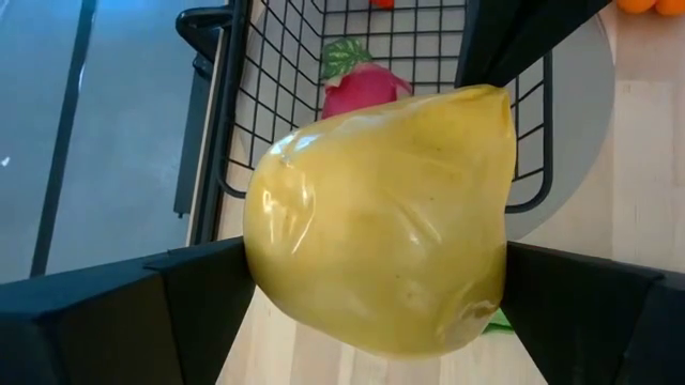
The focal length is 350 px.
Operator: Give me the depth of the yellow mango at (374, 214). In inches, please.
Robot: 3.2
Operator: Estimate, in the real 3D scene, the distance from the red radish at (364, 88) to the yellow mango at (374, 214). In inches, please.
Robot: 8.2
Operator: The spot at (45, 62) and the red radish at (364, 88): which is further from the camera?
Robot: spot at (45, 62)
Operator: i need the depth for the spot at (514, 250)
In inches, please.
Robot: 3.6
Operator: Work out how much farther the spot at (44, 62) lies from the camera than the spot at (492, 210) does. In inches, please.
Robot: 56.7
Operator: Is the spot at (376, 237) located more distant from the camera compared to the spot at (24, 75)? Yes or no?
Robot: No
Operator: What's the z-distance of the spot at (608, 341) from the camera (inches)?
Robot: 2.4
